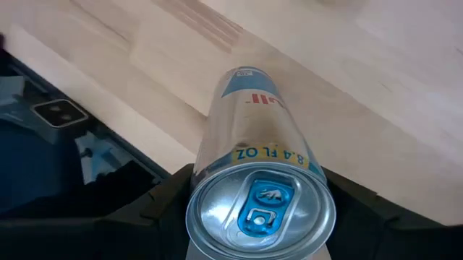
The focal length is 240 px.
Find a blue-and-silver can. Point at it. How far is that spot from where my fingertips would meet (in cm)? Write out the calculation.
Where the fingertips would meet: at (254, 171), depth: about 10.9 cm
Blue-and-silver can: at (261, 212), depth: about 8.1 cm
Ahead = object depth - fingertip depth = 8.1 - 10.9 = -2.8 cm
Right of the fingertips: about 0.0 cm
Down from the fingertips: about 1.0 cm
Total distance = sqrt(ahead^2 + right^2 + down^2) = sqrt((-2.8)^2 + 0.0^2 + 1.0^2) = 3.0 cm
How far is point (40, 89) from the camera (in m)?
0.320
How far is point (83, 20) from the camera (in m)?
0.265
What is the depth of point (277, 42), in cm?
20.7
